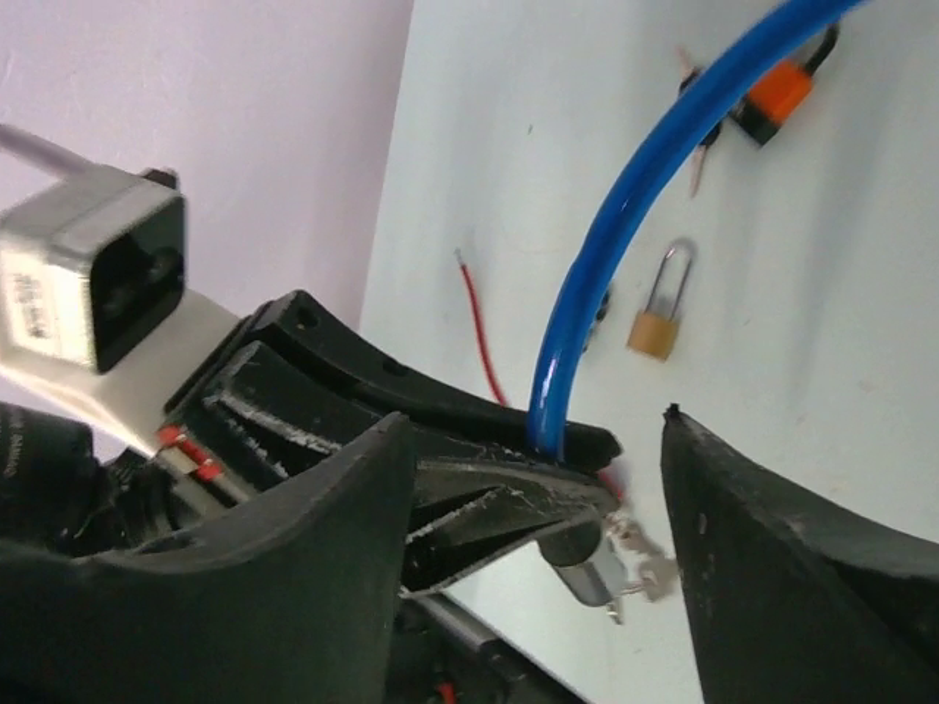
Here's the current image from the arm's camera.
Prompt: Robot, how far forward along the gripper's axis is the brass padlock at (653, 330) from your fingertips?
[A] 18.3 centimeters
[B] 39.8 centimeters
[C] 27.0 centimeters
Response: A

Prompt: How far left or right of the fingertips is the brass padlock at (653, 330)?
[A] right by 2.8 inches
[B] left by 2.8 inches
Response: A

